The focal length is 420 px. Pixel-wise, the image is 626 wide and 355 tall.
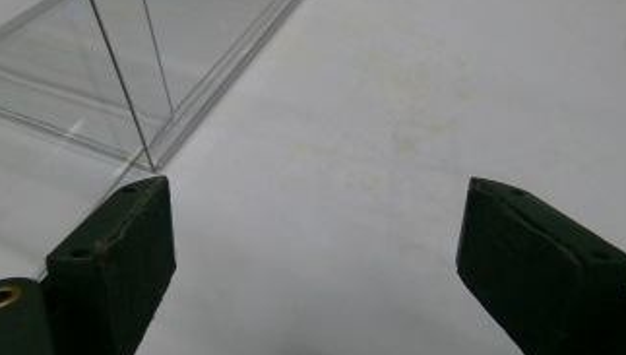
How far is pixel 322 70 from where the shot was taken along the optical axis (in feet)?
0.77

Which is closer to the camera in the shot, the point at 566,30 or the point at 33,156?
the point at 33,156

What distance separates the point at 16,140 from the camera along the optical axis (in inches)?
7.51

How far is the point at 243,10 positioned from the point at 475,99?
151mm

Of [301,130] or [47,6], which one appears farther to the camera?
[47,6]

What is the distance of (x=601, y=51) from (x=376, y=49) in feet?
0.43

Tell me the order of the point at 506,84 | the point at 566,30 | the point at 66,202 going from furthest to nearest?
the point at 566,30
the point at 506,84
the point at 66,202

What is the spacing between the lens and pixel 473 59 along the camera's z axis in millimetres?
248

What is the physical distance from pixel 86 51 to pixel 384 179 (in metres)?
0.19

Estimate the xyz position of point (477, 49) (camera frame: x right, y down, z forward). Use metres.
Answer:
(0.096, -0.075, 0.255)

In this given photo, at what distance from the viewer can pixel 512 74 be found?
24.1 centimetres

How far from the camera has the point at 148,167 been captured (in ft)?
0.60

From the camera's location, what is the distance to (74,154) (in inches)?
7.37

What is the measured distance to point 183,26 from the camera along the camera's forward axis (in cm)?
25.8

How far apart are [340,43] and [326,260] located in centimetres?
14.5

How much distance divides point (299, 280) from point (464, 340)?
2.33 inches

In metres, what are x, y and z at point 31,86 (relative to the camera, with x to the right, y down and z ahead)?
(-0.151, -0.049, 0.216)

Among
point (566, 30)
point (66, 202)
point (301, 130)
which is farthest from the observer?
point (566, 30)

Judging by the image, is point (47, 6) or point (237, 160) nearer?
point (237, 160)

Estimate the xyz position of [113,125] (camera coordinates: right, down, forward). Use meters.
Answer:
(-0.098, -0.026, 0.200)

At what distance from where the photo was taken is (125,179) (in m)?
0.18

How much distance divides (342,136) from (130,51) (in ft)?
0.45

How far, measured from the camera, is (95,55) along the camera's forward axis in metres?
0.23
